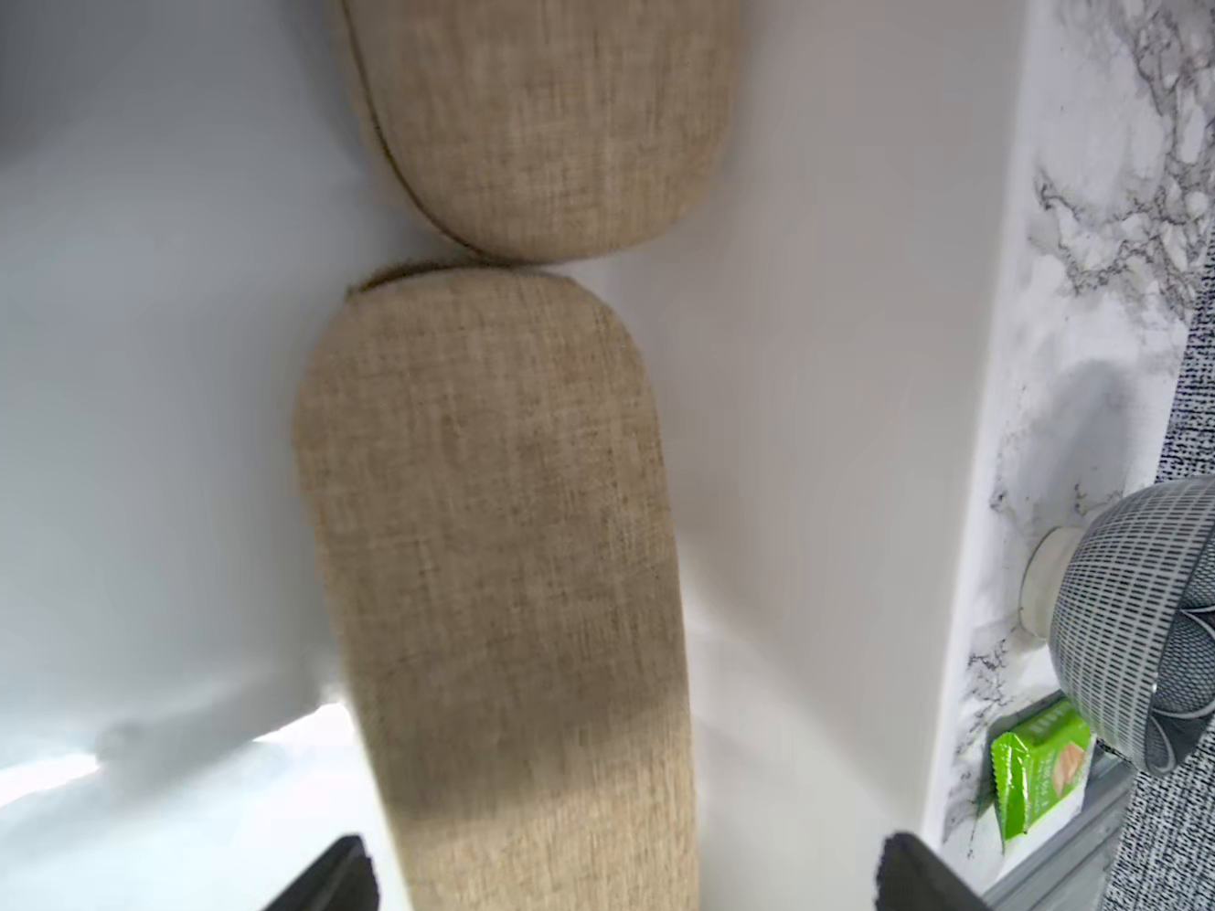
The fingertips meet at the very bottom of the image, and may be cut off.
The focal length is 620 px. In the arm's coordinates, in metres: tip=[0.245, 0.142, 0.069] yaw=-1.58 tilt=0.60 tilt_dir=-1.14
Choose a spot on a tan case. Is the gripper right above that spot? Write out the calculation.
Tan case: at (506, 618)
Going straight down, the gripper lands at: (574, 806)
Offset right in the image: about -0.012 m
Offset up in the image: about 0.037 m
Image right, in the arm's axes = (cos(yaw), sin(yaw)) = (cos(-1.58), sin(-1.58)) = (-0.009, -1.000)
Image up, in the arm's axes = (-sin(yaw), cos(yaw)) = (1.000, -0.009)
Move = offset right * image right + offset up * image up = -0.012 * (-0.009, -1.000) + 0.037 * (1.000, -0.009) = (0.037, 0.012) m
Goal = tip + move = (0.245, 0.142) + (0.037, 0.012) = (0.282, 0.154) m
Distance to move = sqrt(0.037^2 + 0.012^2) = 0.039 m
Lined up (within 0.02 m)? 0.039 >= 0.02, so no
